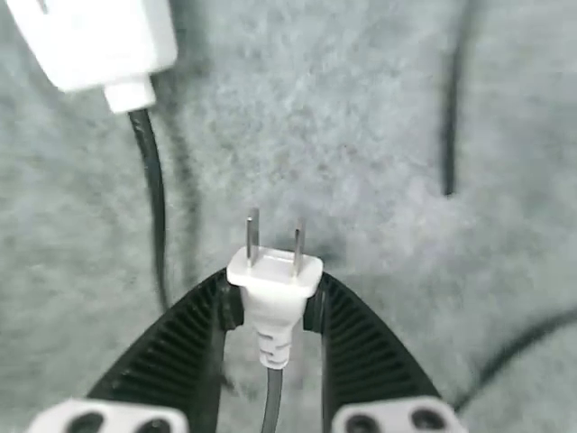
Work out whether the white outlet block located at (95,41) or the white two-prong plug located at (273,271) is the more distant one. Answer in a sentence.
Comparing the white two-prong plug located at (273,271) and the white outlet block located at (95,41), the more distant object is the white two-prong plug.

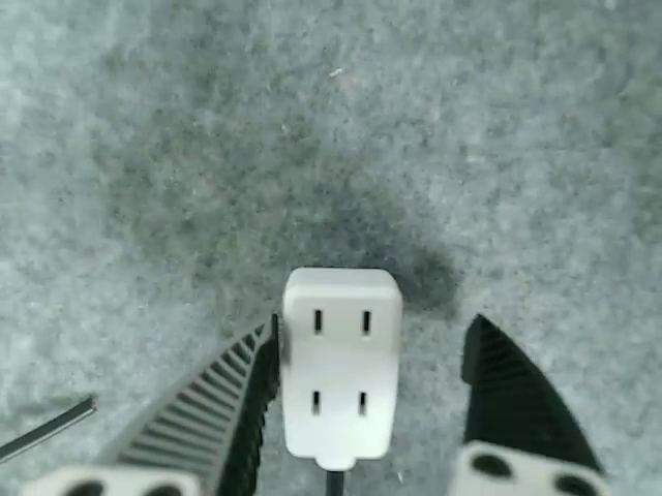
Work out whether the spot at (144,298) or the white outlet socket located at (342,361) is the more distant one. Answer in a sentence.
Comparing the white outlet socket located at (342,361) and the spot at (144,298), the more distant object is the spot at (144,298).

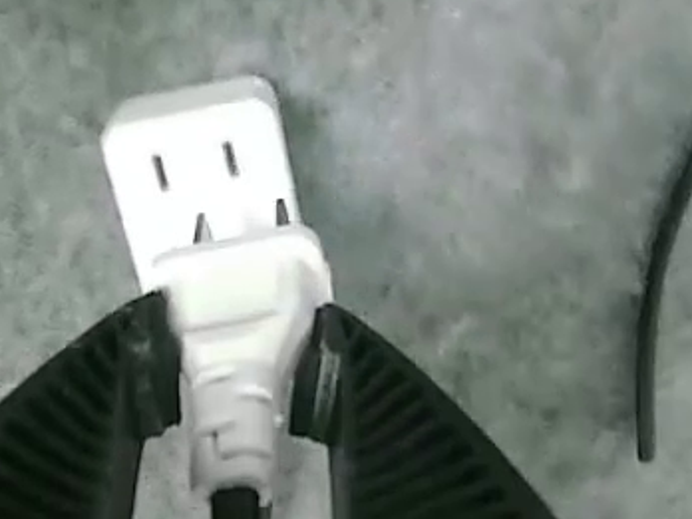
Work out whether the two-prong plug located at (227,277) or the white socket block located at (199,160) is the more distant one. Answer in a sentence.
Comparing the white socket block located at (199,160) and the two-prong plug located at (227,277), the more distant object is the white socket block.

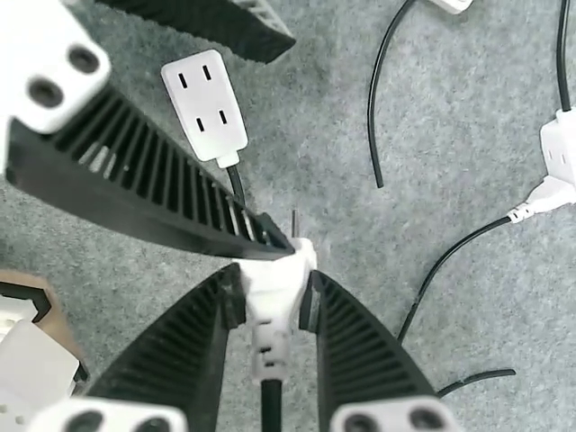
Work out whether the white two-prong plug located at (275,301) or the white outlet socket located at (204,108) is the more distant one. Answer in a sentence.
Comparing the white outlet socket located at (204,108) and the white two-prong plug located at (275,301), the more distant object is the white outlet socket.

